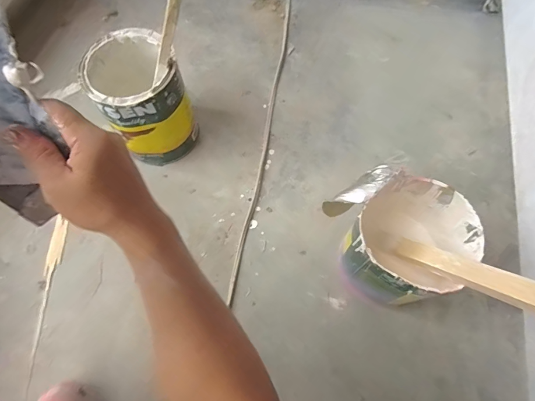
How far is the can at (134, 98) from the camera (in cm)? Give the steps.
Edge pixels: (101, 38), (189, 151)
Physical size ≈ 28.4 cm
Apparent size = √((189 - 101)² + (151 - 38)²) = 143 px
Focal length ≈ 360 px
Distance = focal length × physical size / apparent size = 360 × 28.4 / 143 = 71.5 cm
